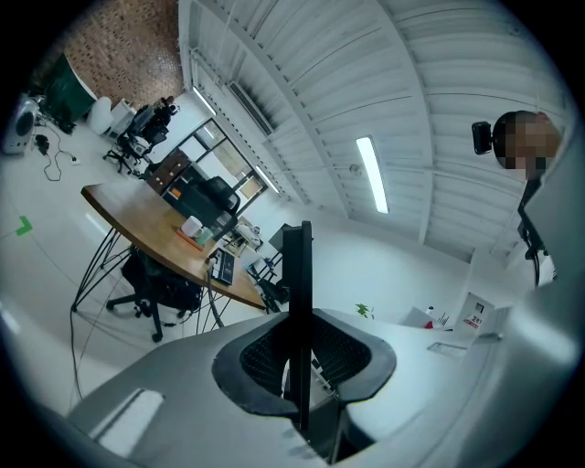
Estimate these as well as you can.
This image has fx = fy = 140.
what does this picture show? A tilted fisheye view of a bright office or workshop space, with a wooden desk, office chairs and a person with a blurred face at the right edge.
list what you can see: wooden desk, keyboard, office chairs, black bag, windows, ceiling lights, cables, brick wall, person, black gripper part
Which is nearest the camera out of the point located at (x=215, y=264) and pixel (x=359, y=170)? Should be the point located at (x=215, y=264).
